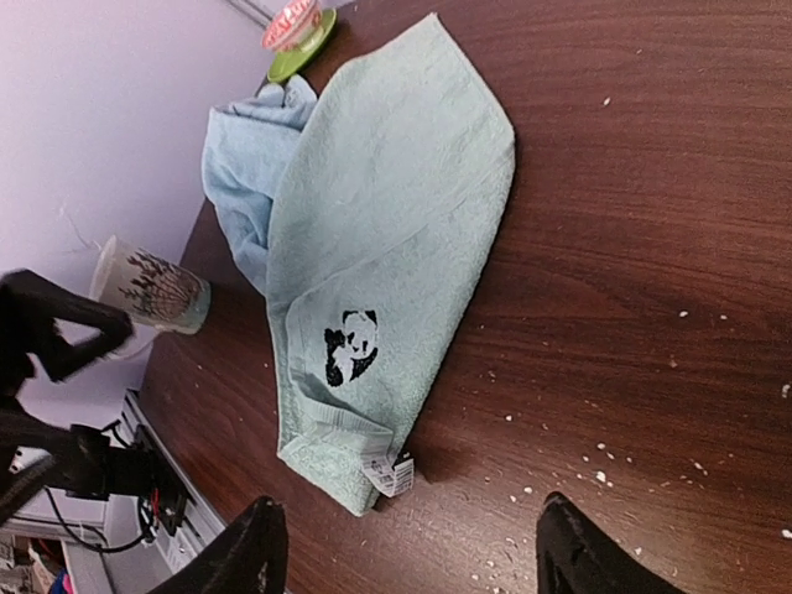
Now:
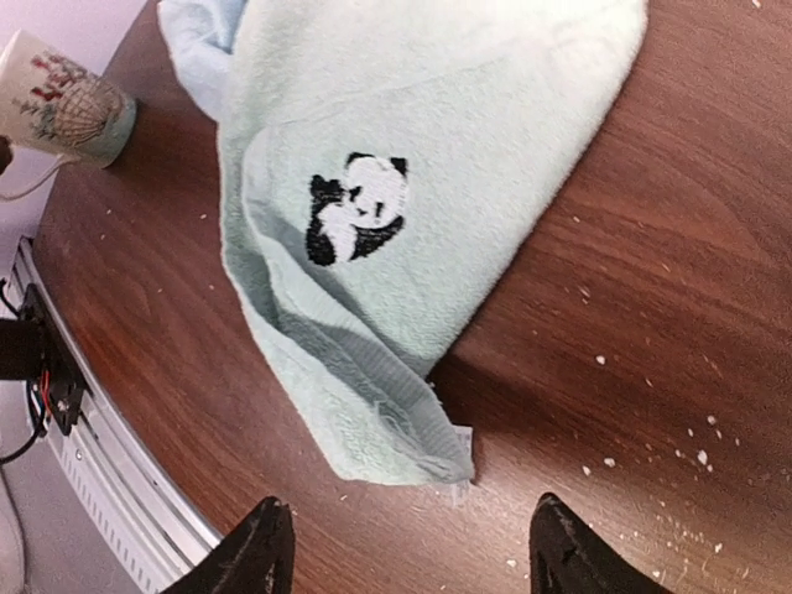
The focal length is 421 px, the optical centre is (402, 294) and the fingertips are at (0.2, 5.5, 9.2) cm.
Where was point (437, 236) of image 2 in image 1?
[394, 357]
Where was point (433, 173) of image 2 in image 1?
[391, 317]
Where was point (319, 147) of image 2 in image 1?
[328, 310]
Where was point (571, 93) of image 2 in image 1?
[463, 241]
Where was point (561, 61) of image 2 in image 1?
[458, 218]
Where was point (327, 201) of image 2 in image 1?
[336, 345]
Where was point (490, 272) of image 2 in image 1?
[426, 374]
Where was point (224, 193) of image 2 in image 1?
[275, 347]
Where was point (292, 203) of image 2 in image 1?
[317, 349]
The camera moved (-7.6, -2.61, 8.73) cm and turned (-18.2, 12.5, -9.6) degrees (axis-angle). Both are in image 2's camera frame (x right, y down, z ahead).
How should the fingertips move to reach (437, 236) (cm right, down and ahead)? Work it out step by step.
Match in image 1: (394, 357)
Lens distortion: small
Corrected for the turn = (394, 357) rotated by (18.2, -12.5, 9.6) degrees = (300, 212)
Parallax in x = 300 - 437 = -137 px
Pixels from centre = 300 - 402 = -102 px
Depth = (focal length * move right - pixels from centre * move ahead) / parallax = (421 * (-7.6) - (-102) * 8.73) / (-137) = (-3199.6 - (-890.46)) / (-137) = -2309.14 / (-137) = 16.9 cm
Right of the camera = (x - centre x) * depth / focal length = (437 - 402) * 16.9 / 421 = 1.4 cm
Down from the camera = (y - centre y) * depth / focal length = (236 - 294) * 16.9 / 421 = -2.3 cm
Offset = (right, down, depth) - fingertips = (1.4, -2.3, 16.9) - (0.2, 5.5, 9.2) = (1.2, -7.8, 7.7) cm
Is that point where the fingertips would close? no
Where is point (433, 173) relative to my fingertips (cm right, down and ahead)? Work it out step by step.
Match in image 1: (391, 317)
Lens distortion: small
Corrected for the turn = (391, 317) rotated by (18.2, -12.5, 9.6) degrees = (302, 169)
Parallax in x = 302 - 433 = -131 px
Pixels from centre = 302 - 402 = -100 px
Depth = (focal length * move right - pixels from centre * move ahead) / parallax = (421 * (-7.6) - (-100) * 8.73) / (-131) = (-3199.6 - (-873)) / (-131) = -2326.6 / (-131) = 17.8 cm
Right of the camera ~ 1.4 cm
Down from the camera ~ -5.3 cm
Offset = (right, down, depth) - fingertips = (1.4, -5.3, 17.8) - (0.2, 5.5, 9.2) = (1.2, -10.8, 8.6) cm
Is that point where the fingertips would close? no
